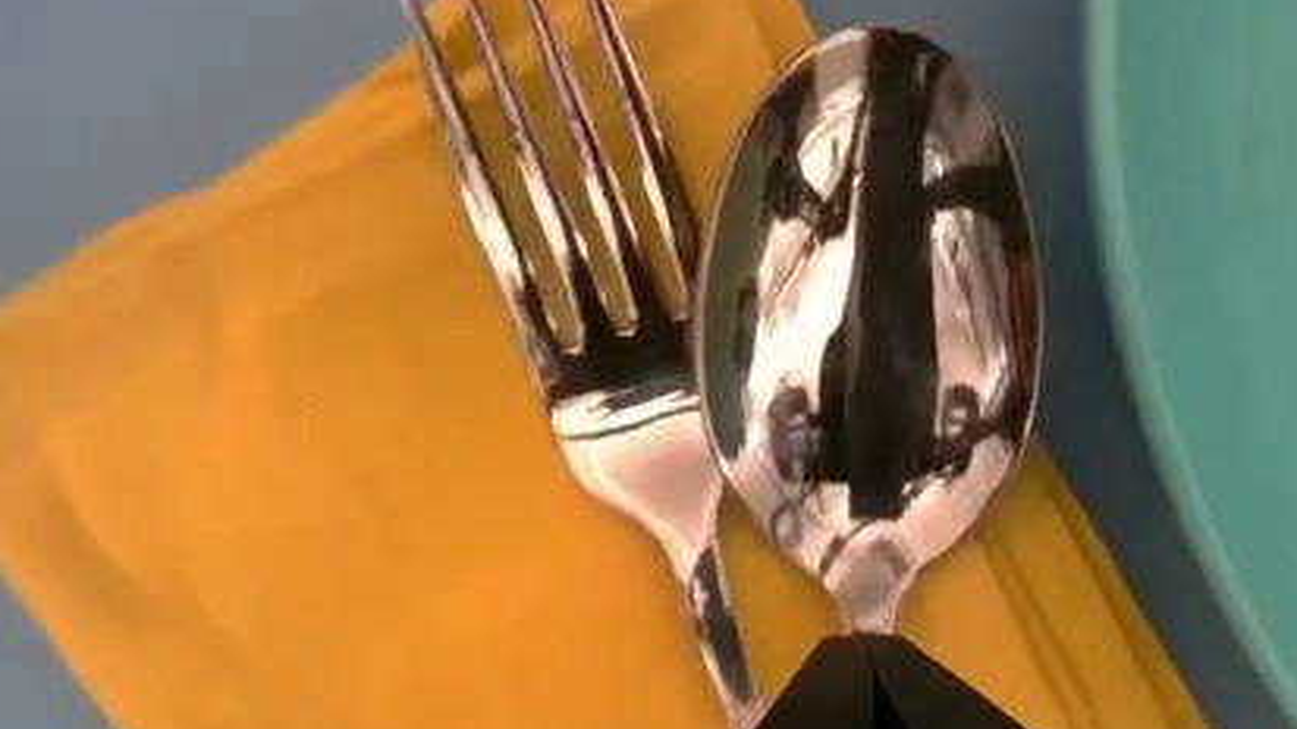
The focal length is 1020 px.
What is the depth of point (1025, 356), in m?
0.119
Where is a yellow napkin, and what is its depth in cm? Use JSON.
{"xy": [224, 435], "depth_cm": 12.7}
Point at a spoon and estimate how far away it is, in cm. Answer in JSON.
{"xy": [865, 278], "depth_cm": 11.5}
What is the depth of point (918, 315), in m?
0.116
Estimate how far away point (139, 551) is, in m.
0.128
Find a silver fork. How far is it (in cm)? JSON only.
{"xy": [613, 375], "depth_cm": 12.3}
